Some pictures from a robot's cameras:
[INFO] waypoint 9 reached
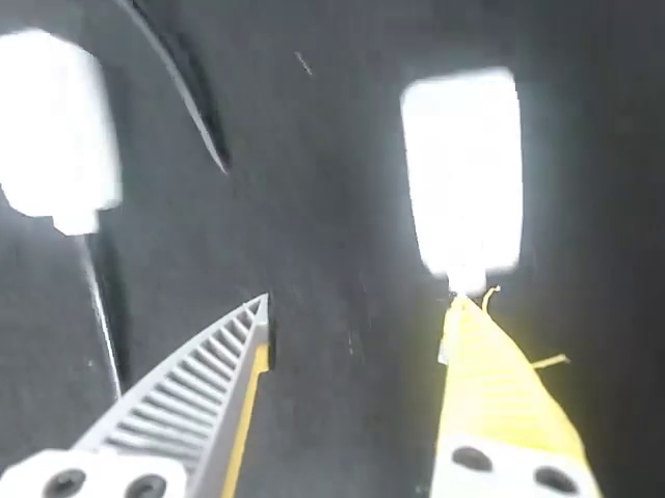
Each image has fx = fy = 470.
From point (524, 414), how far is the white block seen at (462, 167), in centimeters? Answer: 8.8 cm
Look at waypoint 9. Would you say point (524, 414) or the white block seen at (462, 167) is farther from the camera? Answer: the white block seen at (462, 167)
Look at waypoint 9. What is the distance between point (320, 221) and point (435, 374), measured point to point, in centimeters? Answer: 6.6 cm
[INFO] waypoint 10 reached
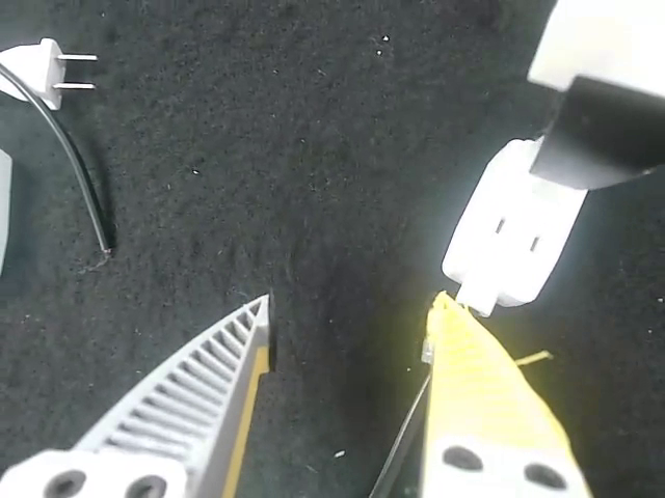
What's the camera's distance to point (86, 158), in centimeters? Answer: 18.7 cm
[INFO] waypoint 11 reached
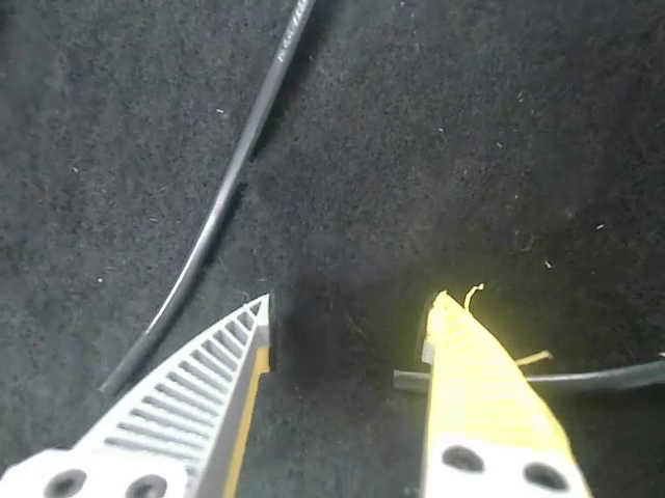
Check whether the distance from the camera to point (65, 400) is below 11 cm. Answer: no
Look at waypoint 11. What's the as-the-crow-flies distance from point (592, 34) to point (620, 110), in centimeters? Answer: 2.2 cm
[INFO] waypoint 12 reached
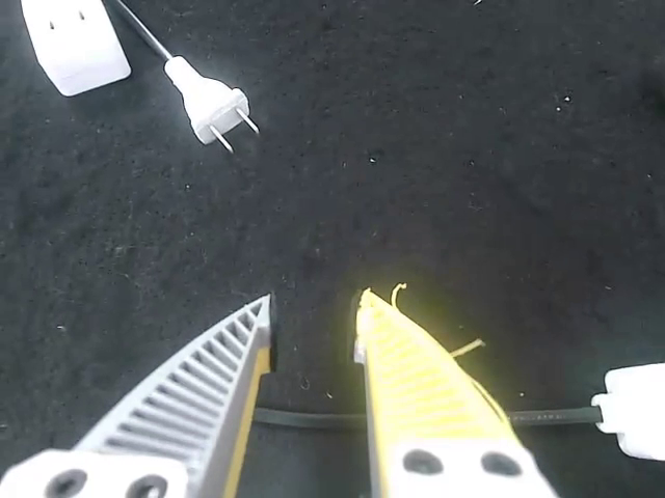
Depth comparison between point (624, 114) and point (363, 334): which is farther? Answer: point (624, 114)
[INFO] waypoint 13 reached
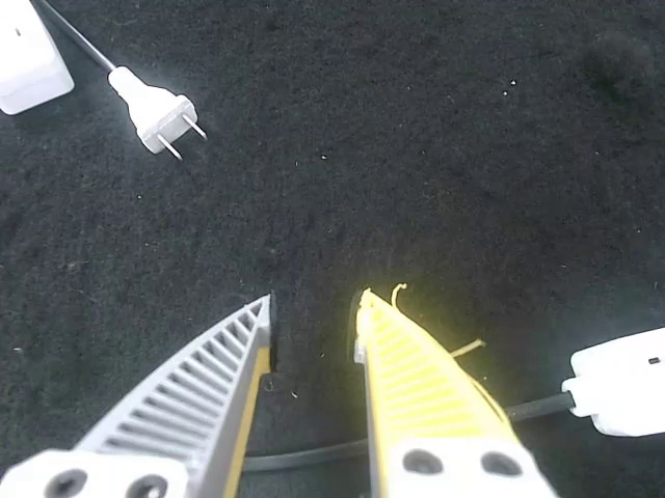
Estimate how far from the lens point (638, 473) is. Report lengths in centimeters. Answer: 15.5 cm
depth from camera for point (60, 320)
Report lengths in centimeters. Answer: 17.1 cm
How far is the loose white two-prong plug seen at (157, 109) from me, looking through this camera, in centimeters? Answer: 19.1 cm
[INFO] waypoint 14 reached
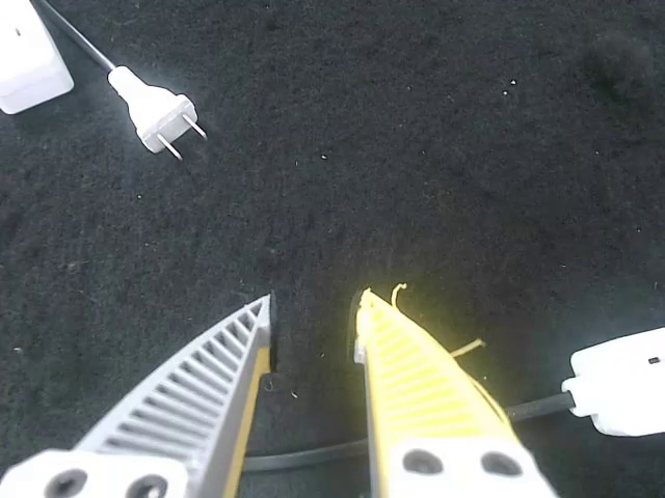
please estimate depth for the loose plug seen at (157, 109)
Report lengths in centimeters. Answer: 19.1 cm
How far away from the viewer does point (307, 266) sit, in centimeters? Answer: 18.0 cm
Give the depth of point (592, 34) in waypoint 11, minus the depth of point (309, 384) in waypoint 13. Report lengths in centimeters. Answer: -3.5 cm
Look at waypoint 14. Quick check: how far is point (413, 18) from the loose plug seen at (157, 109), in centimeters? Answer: 13.0 cm
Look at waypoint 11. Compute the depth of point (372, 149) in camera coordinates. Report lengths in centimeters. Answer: 13.8 cm
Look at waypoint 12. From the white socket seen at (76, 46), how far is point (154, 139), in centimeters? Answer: 4.6 cm
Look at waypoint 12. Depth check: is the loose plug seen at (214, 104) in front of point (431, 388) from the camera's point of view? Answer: no
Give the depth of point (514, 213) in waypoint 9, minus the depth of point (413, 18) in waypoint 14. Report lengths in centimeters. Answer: -7.7 cm
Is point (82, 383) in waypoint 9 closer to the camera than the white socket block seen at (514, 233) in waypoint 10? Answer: no
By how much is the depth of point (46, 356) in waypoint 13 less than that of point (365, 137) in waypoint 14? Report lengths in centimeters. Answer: 3.7 cm
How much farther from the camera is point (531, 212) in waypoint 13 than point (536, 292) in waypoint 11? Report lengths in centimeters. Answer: 5.8 cm
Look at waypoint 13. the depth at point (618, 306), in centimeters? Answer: 17.6 cm
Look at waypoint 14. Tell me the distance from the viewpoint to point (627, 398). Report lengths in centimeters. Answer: 14.2 cm
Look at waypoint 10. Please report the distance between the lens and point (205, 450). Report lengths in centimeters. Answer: 7.8 cm
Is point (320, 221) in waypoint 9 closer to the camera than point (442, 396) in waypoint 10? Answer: no
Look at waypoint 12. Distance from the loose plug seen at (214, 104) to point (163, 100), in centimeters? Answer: 3.2 cm
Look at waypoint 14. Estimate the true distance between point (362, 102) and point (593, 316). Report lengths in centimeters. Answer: 12.7 cm
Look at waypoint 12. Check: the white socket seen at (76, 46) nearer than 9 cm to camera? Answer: no
